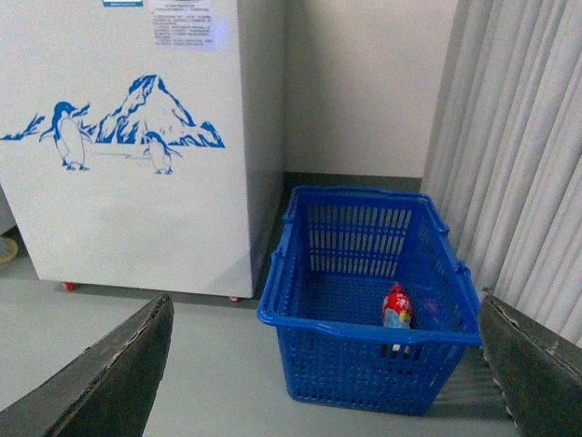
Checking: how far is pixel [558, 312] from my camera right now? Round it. 54 cm.
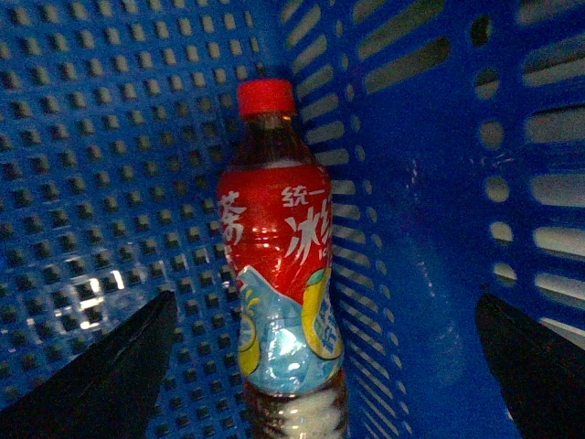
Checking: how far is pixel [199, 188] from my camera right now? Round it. 21 cm.
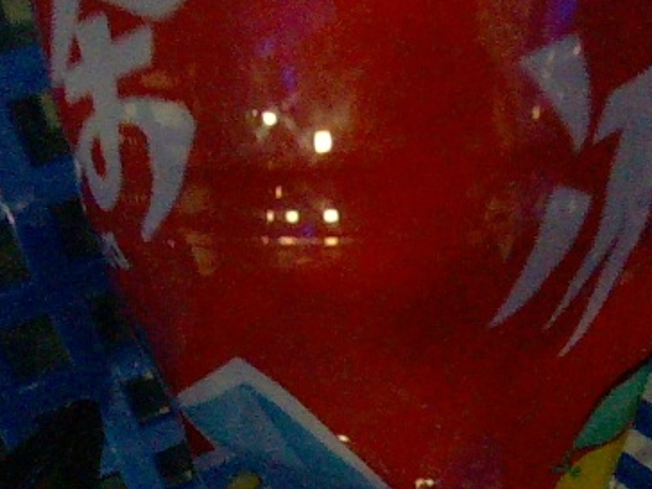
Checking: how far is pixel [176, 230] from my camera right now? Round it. 6 cm.
